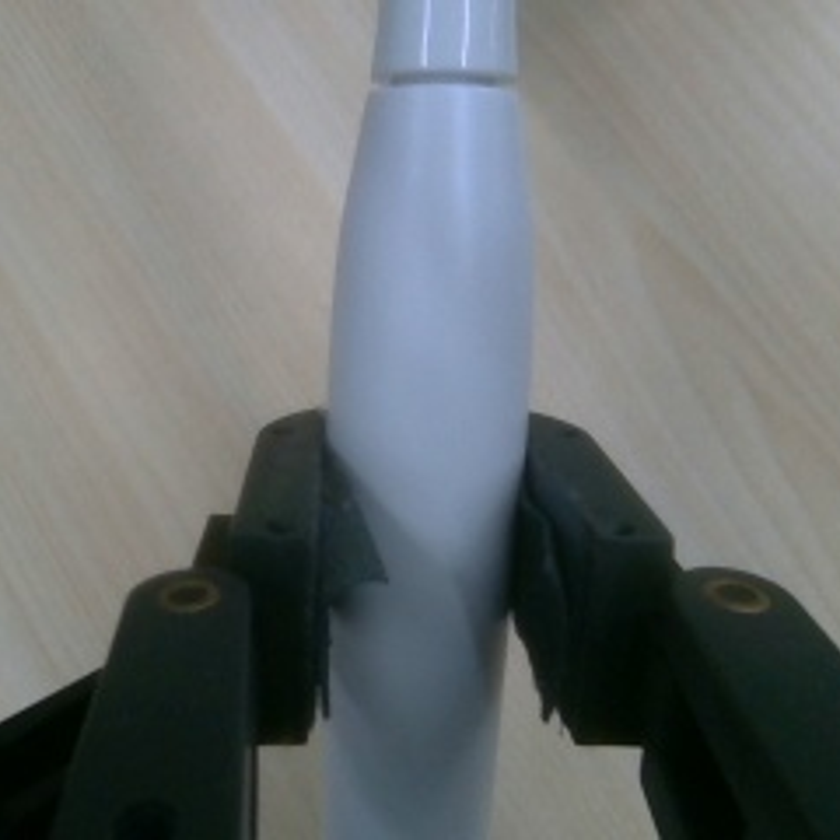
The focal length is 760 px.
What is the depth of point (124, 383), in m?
0.195
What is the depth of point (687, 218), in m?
0.204
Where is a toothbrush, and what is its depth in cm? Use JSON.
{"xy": [432, 309], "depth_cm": 8.1}
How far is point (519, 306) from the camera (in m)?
0.085
